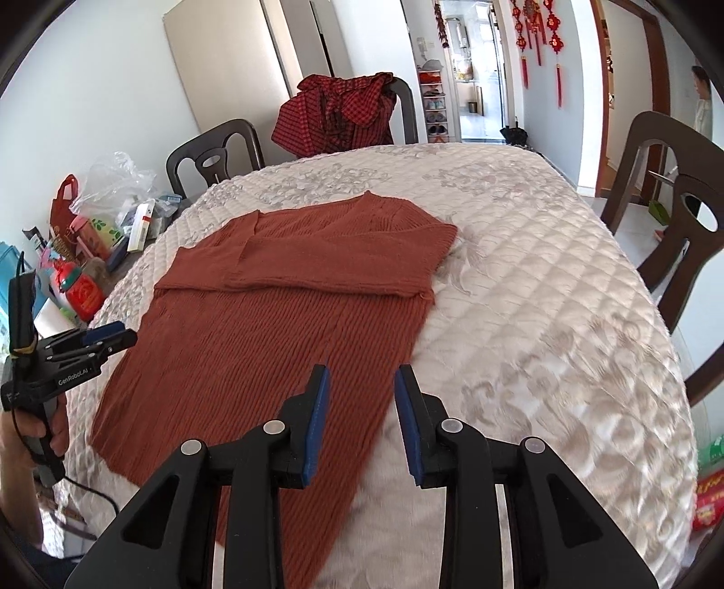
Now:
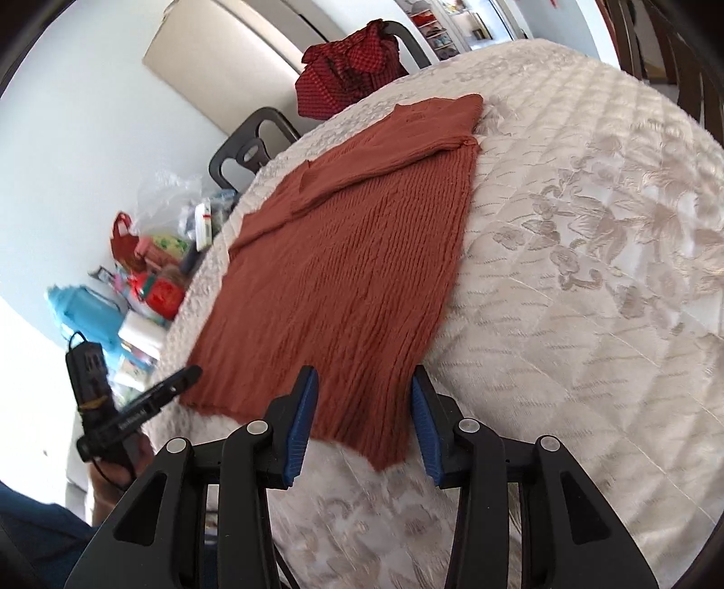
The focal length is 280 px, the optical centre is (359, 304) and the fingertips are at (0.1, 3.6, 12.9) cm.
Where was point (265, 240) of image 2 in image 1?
[193, 299]
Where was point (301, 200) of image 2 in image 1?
[237, 276]
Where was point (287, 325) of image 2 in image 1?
[202, 432]
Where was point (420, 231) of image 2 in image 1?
[347, 396]
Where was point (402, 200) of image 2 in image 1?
[338, 344]
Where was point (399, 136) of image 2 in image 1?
[357, 245]
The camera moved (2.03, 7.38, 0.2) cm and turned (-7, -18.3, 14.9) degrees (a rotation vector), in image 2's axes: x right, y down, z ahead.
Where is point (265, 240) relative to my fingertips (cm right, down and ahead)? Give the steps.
Match in image 1: (193, 299)
Lens distortion: too large to triangulate
Estimated depth ≈ 32.3 cm
Right of the camera ≈ -11.5 cm
Down from the camera ≈ -7.8 cm
Offset = (right, down, depth) - fingertips = (-11.5, -7.8, 32.3) - (0.1, 3.6, 12.9) = (-11.6, -11.4, 19.4) cm
Between the fingers? no
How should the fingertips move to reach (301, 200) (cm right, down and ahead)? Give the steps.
Match in image 1: (237, 276)
Lens distortion: too large to triangulate
Estimated depth ≈ 29.5 cm
Right of the camera ≈ -6.5 cm
Down from the camera ≈ -11.7 cm
Offset = (right, down, depth) - fingertips = (-6.5, -11.7, 29.5) - (0.1, 3.6, 12.9) = (-6.6, -15.3, 16.6) cm
Between the fingers? no
